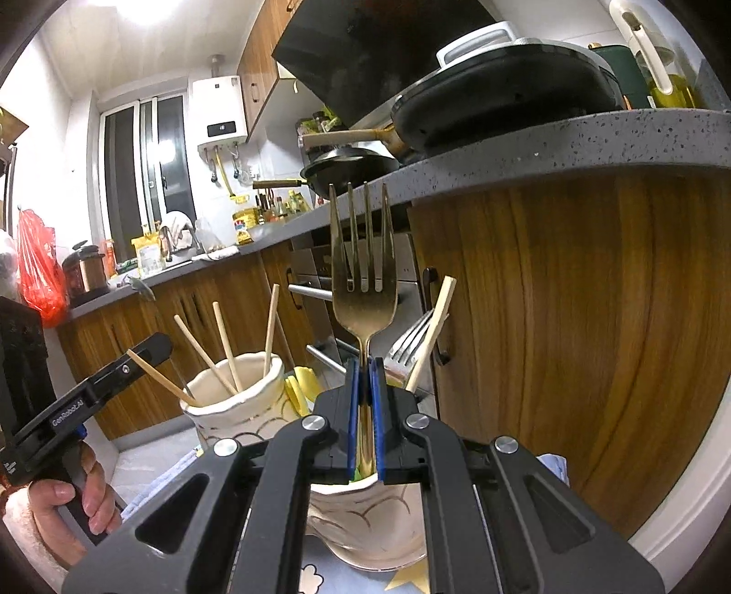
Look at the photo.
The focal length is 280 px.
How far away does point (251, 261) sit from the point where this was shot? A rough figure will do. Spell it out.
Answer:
One hundred twenty-seven centimetres
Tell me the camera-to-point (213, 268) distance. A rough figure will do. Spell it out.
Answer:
One hundred eighteen centimetres
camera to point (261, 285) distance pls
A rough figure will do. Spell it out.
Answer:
One hundred thirty-two centimetres
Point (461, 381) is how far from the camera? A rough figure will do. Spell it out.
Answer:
Forty centimetres
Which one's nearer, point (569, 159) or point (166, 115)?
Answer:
Point (569, 159)
